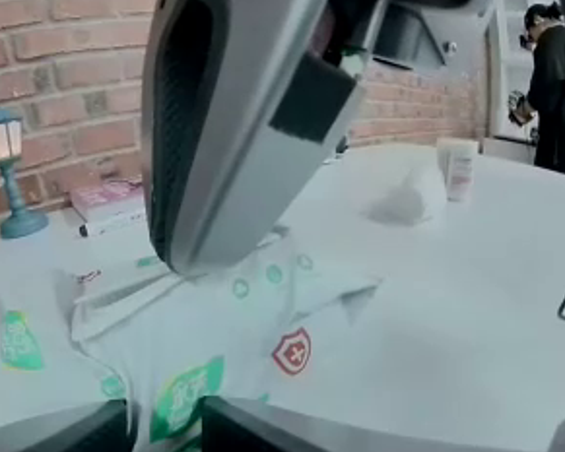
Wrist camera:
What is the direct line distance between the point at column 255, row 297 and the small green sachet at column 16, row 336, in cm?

10.8 centimetres

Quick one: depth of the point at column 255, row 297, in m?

0.121 metres

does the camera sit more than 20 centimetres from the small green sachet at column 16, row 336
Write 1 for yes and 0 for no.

0

